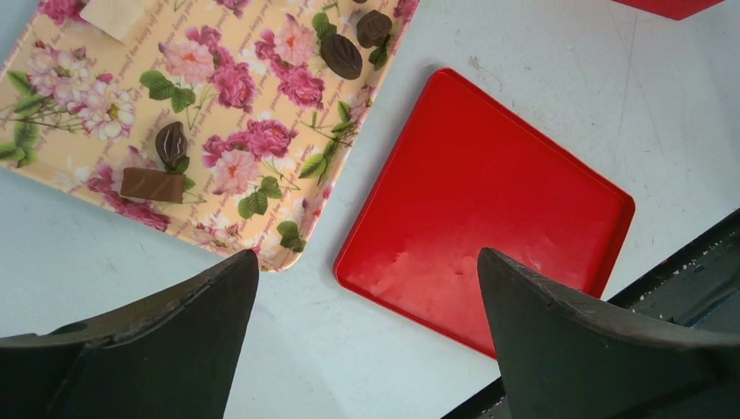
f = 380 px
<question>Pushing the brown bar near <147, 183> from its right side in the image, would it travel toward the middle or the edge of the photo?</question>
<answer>the edge</answer>
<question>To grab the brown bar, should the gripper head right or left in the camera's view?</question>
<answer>left</answer>
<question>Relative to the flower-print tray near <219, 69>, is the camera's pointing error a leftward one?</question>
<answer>no</answer>
